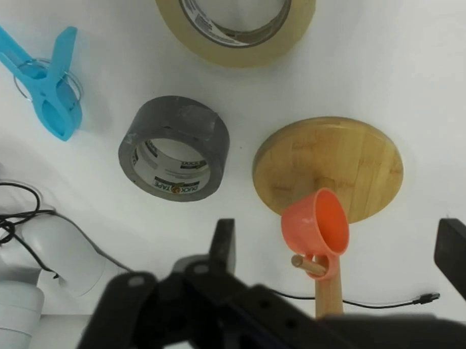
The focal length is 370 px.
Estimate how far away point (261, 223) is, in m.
0.492
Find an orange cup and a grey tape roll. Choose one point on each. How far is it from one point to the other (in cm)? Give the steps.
Orange cup: pixel (313, 218), depth ≈ 29.5 cm
Grey tape roll: pixel (177, 178), depth ≈ 40.0 cm
Gap across the image ≈ 13.5 cm
Depth gap = 40.0 − 29.5 = 10.5 cm
Distance = √(gap across the image² + depth gap²) = √(13.5² + 10.5²) = 17.1 cm
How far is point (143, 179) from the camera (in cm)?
37.6
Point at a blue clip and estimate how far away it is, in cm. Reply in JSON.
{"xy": [56, 103], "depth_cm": 34.7}
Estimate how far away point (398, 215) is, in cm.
45.7
